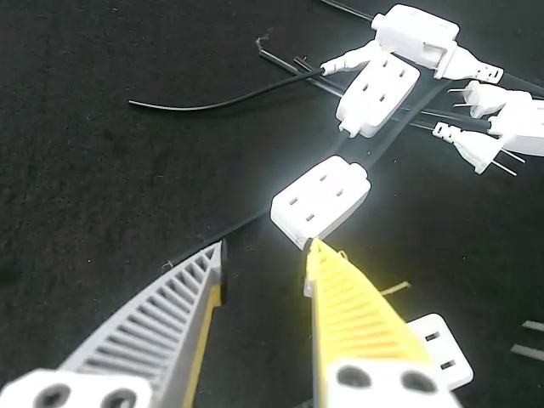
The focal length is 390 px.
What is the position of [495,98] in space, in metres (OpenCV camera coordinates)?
(0.146, -0.063, 0.243)

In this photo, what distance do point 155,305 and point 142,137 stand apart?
0.518 feet

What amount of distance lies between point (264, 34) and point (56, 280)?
21.3 centimetres

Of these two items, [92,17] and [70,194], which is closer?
[70,194]

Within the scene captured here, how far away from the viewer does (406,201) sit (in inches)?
8.54

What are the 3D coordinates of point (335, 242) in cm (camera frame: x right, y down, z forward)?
(3.9, 2.3, 20.3)

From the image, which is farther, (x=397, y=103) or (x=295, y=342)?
(x=397, y=103)

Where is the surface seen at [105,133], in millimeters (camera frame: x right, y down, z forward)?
(-95, -39, 236)

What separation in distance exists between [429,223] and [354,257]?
4.7cm

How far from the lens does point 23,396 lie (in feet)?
0.211

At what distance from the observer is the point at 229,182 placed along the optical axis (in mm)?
220

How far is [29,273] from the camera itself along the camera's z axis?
191 millimetres

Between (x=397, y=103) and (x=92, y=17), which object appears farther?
(x=92, y=17)

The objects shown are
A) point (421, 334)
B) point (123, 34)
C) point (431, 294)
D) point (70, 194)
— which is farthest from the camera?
point (123, 34)

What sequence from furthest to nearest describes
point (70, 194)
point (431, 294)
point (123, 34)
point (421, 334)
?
point (123, 34)
point (70, 194)
point (431, 294)
point (421, 334)

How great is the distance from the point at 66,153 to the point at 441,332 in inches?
8.56

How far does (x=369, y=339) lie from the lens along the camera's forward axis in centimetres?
8.7

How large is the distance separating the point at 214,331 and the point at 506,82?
0.245 m

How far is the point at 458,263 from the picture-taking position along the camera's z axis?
19.9 centimetres

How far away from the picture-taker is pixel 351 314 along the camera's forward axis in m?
0.096

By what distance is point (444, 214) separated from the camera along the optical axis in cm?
21.3

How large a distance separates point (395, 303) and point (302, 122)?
0.394ft

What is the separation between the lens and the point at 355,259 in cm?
19.9
